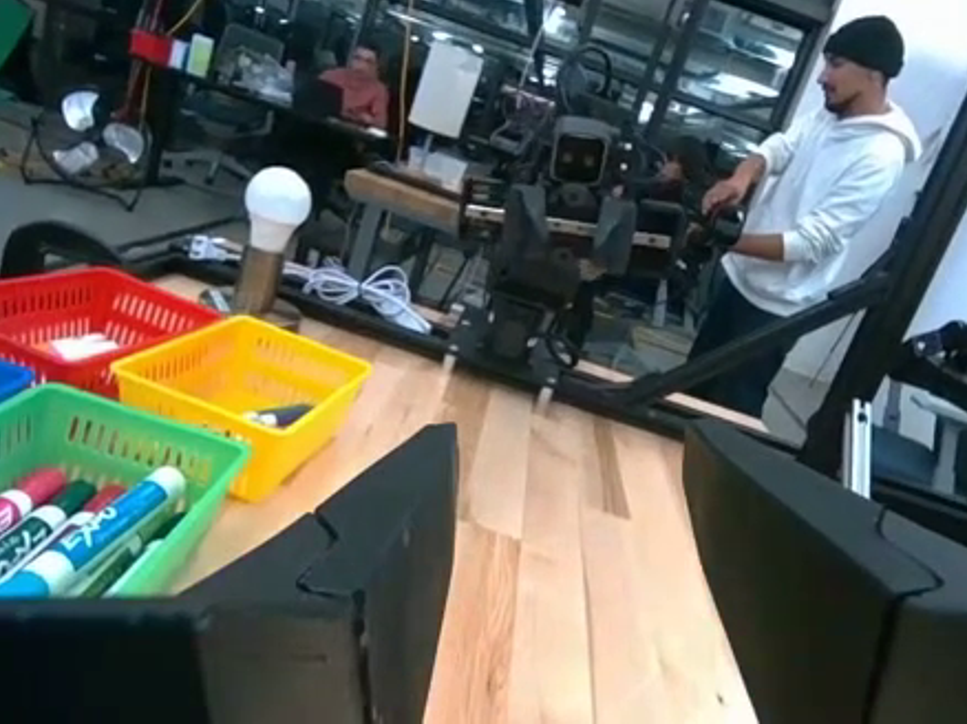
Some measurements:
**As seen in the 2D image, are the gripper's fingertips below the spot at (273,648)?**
No.

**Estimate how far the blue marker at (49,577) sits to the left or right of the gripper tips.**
Left: 0.198 metres.

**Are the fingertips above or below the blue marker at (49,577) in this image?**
Above.

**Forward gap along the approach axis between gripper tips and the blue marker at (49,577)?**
0.139 metres.

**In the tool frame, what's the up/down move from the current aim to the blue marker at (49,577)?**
Down: 0.136 metres.

